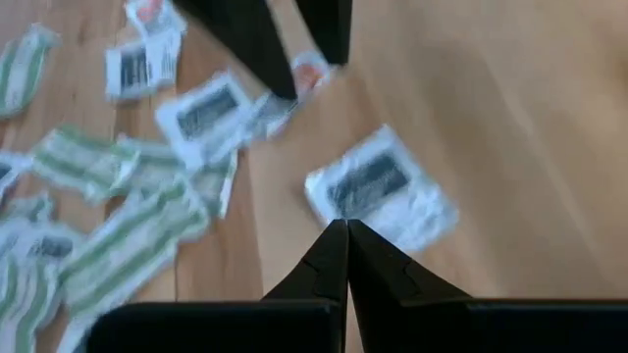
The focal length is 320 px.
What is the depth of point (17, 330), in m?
0.15
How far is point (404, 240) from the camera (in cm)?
13.7
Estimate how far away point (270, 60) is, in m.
0.12
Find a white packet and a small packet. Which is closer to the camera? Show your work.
White packet: pixel (374, 187), depth ≈ 15.0 cm
Small packet: pixel (83, 163), depth ≈ 19.3 cm
Depths: 15.0 < 19.3
Closer to the camera: white packet
